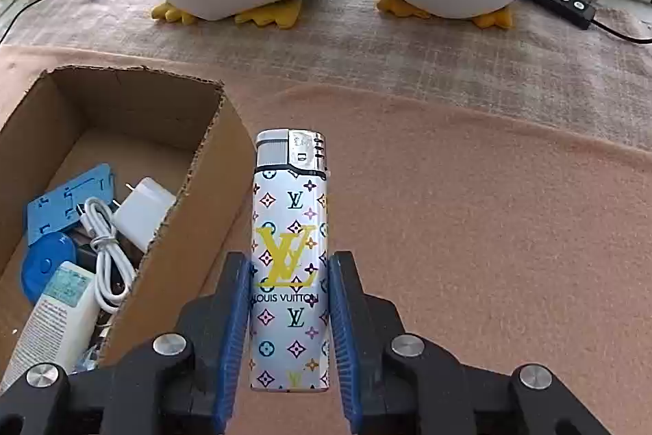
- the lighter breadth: 2 centimeters
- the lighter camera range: 11 centimeters
